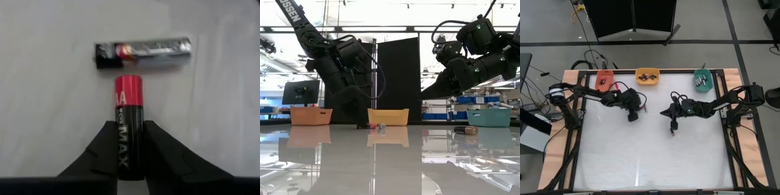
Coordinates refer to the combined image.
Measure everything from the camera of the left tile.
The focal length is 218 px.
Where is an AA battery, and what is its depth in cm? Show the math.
Location: (129, 135)
Edges: (128, 75), (131, 179)
Size in pixels = sqrt((131 - 128)^2 + (179 - 75)^2) = 104 px
Actual size: about 4.6 cm
Distance = focal length * actual size / size in pixels = 218 * 4.6 / 104 = 9.6 cm
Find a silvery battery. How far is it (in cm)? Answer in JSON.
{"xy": [143, 53], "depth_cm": 10.4}
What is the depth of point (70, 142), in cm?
10.7
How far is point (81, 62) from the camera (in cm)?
11.7
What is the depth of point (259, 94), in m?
0.111
